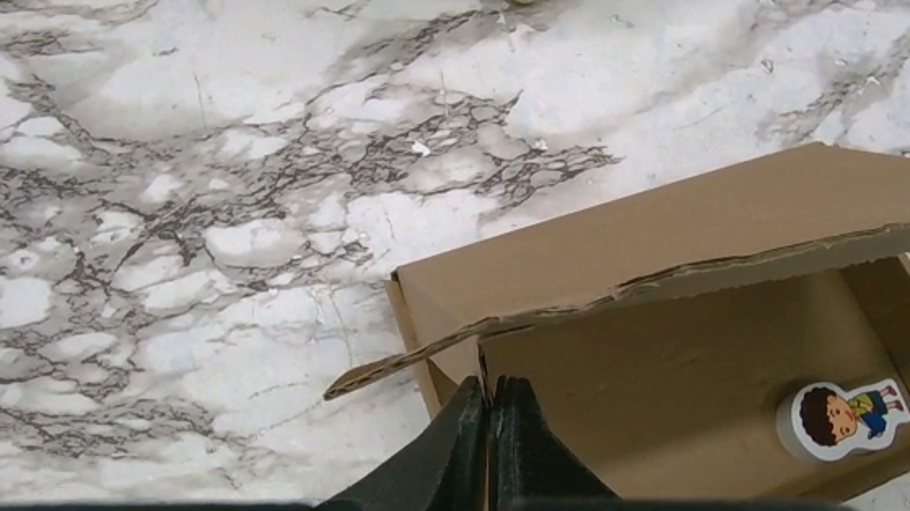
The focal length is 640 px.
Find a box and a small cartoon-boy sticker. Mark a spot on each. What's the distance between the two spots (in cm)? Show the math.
Box: at (624, 349), depth ~ 26.5 cm
Small cartoon-boy sticker: at (826, 422), depth ~ 24.9 cm
Gap in the image plane ~ 8.2 cm
Depth gap = 26.5 - 24.9 = 1.6 cm
Total distance = sqrt(gap in the image plane**2 + depth gap**2) = sqrt(8.2**2 + 1.6**2) = 8.4 cm
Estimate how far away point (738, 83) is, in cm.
32.2
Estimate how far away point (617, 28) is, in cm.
32.6
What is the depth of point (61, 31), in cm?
29.1
